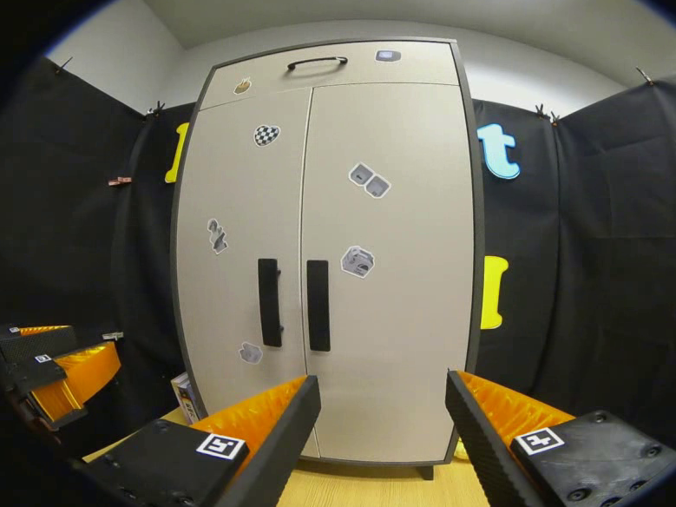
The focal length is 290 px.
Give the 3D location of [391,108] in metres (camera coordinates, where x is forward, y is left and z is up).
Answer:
(0.374, -0.076, 0.258)

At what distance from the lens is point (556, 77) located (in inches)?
42.21

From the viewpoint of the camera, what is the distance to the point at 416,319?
1.216 ft

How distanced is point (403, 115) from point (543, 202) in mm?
942

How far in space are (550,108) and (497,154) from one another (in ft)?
2.067

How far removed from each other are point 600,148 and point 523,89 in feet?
2.105

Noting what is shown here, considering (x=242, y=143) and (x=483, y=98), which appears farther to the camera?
(x=483, y=98)

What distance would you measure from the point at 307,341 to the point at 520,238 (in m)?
0.973

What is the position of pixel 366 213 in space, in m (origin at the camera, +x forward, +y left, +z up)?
(0.376, -0.039, 0.063)

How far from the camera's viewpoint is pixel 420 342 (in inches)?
14.59

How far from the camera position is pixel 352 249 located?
0.378m

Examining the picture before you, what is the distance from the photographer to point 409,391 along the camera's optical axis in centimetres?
37.4

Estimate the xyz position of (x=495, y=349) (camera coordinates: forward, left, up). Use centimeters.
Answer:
(95.1, -63.8, -45.6)

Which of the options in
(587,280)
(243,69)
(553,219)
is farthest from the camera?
(553,219)

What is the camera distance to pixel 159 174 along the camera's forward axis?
1.115 m

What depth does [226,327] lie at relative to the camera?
412 millimetres

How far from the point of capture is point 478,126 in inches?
38.45

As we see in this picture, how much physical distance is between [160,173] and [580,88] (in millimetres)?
2712

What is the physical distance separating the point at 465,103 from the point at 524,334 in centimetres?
105.7

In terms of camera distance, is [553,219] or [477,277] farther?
[553,219]

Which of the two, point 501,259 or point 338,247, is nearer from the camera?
point 338,247

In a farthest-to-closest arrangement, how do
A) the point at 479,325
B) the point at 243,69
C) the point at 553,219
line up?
the point at 553,219, the point at 243,69, the point at 479,325

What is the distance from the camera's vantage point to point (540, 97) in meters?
0.981
